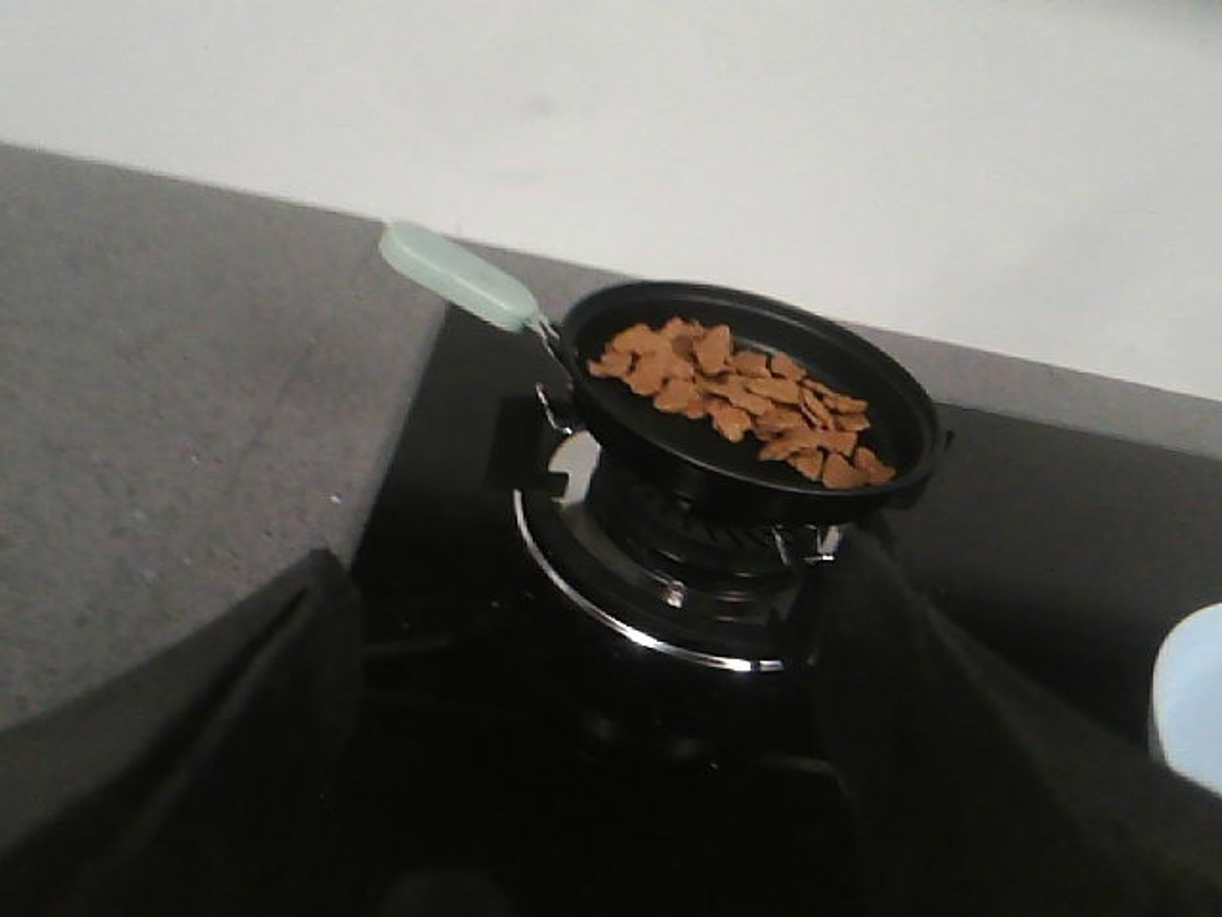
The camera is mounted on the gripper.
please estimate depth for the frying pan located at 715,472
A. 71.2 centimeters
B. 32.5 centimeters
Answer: B
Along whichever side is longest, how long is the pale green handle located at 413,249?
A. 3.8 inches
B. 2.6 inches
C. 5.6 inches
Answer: B
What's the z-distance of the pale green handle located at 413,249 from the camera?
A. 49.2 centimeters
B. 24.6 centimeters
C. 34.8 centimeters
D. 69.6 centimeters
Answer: C
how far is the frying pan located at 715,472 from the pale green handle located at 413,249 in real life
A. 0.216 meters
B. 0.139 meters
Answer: B
